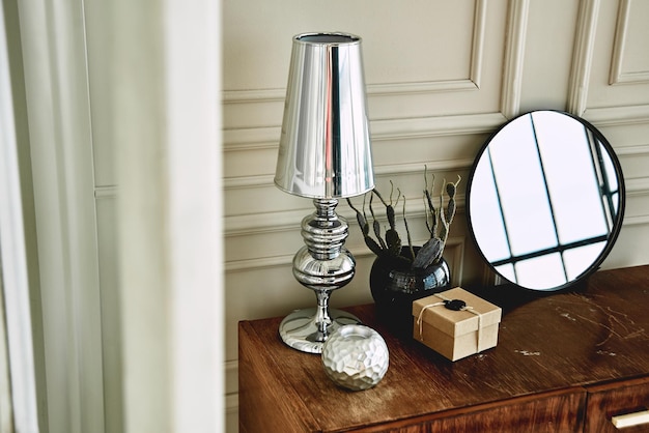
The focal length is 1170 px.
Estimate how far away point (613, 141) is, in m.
2.227
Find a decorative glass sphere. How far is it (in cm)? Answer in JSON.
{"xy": [356, 356], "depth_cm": 174.5}
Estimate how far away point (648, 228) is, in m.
2.331
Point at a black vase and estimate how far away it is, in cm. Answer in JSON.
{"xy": [403, 290], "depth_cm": 193.0}
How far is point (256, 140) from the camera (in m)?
1.963
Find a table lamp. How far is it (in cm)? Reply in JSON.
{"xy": [325, 173], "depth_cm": 178.7}
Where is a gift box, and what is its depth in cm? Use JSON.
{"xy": [455, 323], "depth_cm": 183.5}
